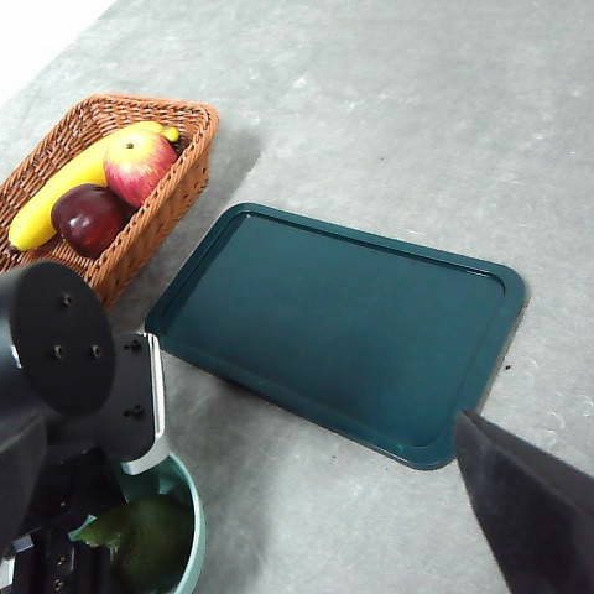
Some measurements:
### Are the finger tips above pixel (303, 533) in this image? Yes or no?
Yes.

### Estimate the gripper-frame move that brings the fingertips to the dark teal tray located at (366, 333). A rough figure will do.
Move 3 inches right, 4 inches down and 11 inches forward.

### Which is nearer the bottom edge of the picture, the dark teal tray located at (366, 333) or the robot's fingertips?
The robot's fingertips are closer to the bottom edge than the dark teal tray located at (366, 333).

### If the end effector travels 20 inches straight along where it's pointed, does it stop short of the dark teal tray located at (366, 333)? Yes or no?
no

